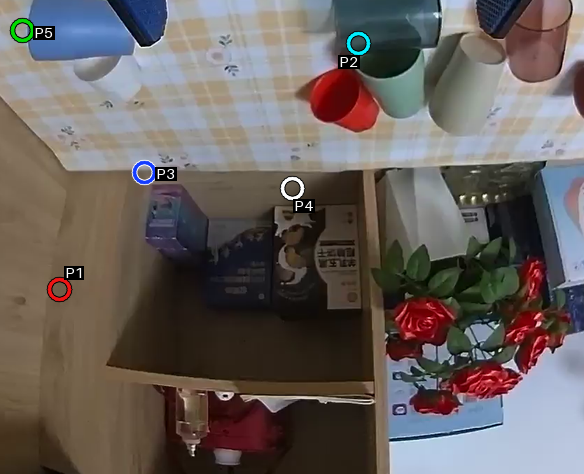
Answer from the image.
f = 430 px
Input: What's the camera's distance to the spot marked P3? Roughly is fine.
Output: 79 cm
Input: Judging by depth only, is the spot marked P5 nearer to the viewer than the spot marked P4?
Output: yep
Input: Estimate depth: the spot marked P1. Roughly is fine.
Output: 67 cm
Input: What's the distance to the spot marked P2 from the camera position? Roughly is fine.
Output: 34 cm
